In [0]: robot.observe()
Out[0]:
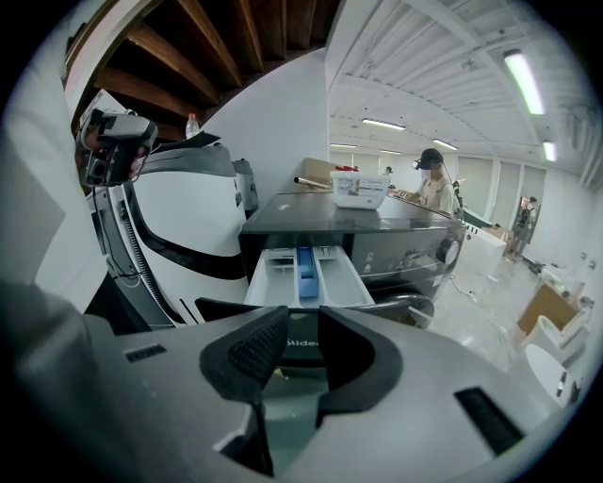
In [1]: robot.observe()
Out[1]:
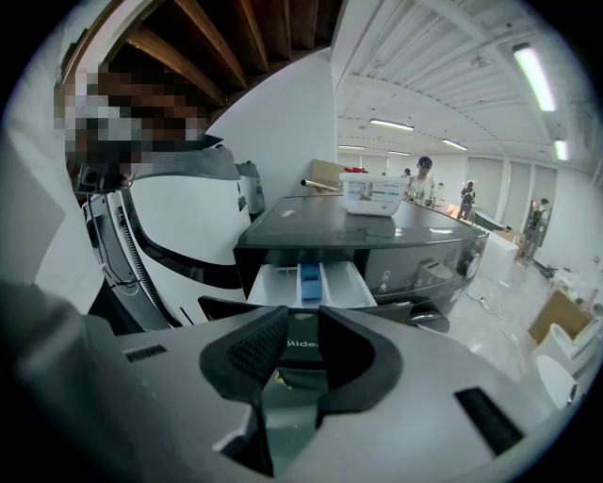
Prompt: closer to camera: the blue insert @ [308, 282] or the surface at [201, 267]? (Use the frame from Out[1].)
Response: blue insert @ [308, 282]

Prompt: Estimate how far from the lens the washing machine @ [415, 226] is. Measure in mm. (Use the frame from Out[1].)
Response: 252

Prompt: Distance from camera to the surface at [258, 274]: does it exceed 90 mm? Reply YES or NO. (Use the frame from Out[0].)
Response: YES

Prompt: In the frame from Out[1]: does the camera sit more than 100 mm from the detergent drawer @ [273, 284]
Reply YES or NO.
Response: YES

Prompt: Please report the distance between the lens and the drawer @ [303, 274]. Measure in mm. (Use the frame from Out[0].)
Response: 212

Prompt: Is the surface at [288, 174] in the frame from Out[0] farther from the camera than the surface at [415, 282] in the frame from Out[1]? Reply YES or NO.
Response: YES

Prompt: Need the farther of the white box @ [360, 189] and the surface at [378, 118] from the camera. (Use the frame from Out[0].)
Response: surface at [378, 118]

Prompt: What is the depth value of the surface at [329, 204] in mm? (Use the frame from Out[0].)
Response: 436

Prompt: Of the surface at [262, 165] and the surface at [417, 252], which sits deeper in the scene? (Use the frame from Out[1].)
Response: surface at [262, 165]

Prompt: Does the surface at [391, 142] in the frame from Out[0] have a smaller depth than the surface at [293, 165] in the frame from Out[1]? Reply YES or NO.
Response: NO

